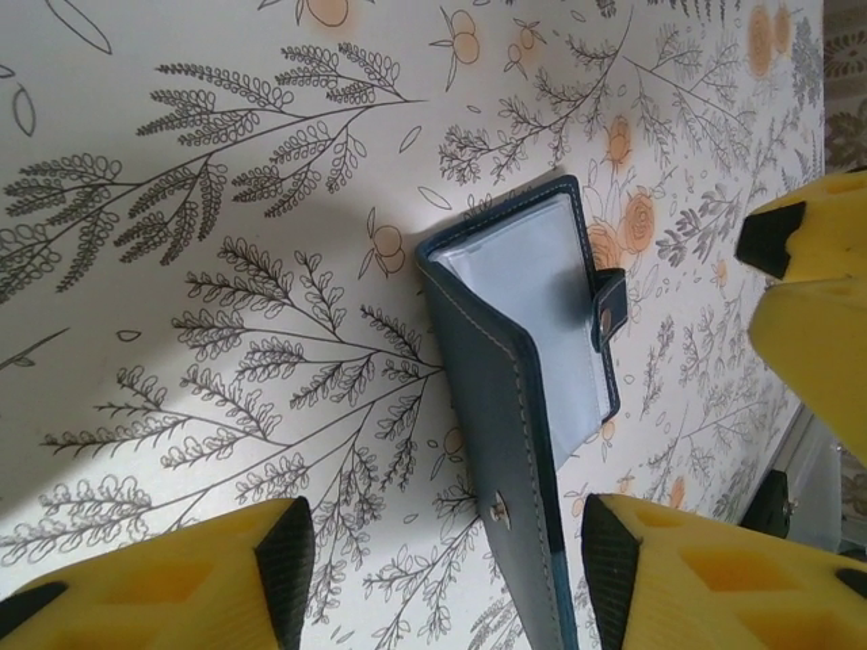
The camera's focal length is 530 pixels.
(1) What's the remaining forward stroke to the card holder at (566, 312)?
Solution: 109 mm
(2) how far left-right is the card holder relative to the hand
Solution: 46 mm right
